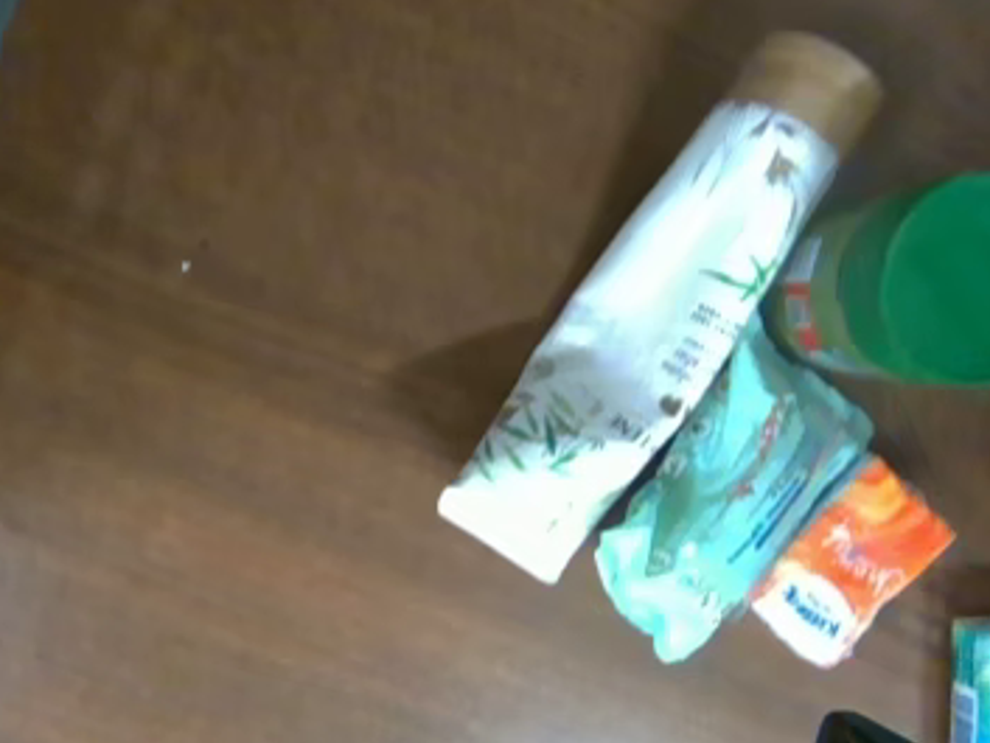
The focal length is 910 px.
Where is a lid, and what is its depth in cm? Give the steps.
Pixel: (963, 295)
Opposite edges: (963, 178), (963, 382)
Size in pixels = 382 - 178 = 204 px
Actual size ~ 6.3 cm
Distance = focal length * actual size / size in pixels = 910 * 6.3 / 204 = 28.1 cm
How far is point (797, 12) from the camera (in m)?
0.347
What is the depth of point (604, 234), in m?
0.357
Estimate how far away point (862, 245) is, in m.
0.291
